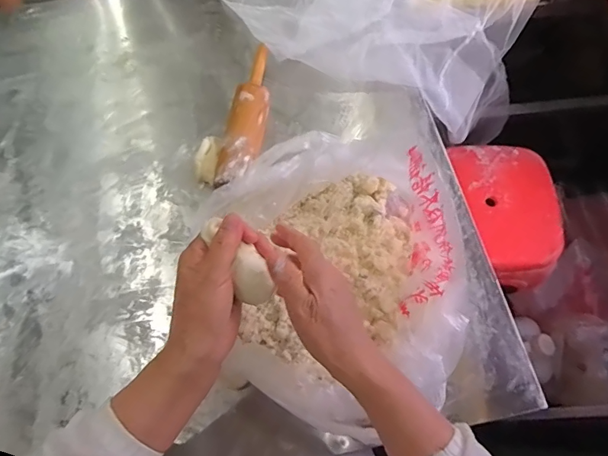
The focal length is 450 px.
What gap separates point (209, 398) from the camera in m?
0.52

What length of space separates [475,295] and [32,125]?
690 millimetres

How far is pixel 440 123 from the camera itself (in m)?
0.80

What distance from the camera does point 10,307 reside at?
565 mm

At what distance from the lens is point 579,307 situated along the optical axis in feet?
3.26

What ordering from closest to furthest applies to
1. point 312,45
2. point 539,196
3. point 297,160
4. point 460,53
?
point 297,160
point 312,45
point 460,53
point 539,196

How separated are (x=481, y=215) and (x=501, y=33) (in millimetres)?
352

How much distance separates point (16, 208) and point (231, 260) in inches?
16.11

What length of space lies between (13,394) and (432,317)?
490 millimetres

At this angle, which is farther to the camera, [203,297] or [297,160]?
[297,160]

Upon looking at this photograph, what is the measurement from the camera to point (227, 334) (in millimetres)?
400

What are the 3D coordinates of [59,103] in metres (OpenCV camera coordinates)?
(-0.397, -0.201, 0.718)

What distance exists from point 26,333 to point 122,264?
0.462 ft

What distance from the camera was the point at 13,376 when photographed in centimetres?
53.1

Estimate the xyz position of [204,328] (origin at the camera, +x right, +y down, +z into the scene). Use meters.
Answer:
(-0.084, 0.086, 0.379)

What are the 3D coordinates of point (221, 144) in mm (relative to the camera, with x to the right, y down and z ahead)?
(-112, -114, 609)

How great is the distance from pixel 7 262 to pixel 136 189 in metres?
0.19

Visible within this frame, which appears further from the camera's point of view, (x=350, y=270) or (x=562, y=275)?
(x=562, y=275)

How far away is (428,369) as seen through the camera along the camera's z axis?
437mm

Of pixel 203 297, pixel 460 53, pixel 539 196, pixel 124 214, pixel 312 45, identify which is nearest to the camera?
pixel 203 297

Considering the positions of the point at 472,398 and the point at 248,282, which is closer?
the point at 248,282

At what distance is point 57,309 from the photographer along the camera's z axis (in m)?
0.57

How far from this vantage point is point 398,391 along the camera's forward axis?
0.37 metres
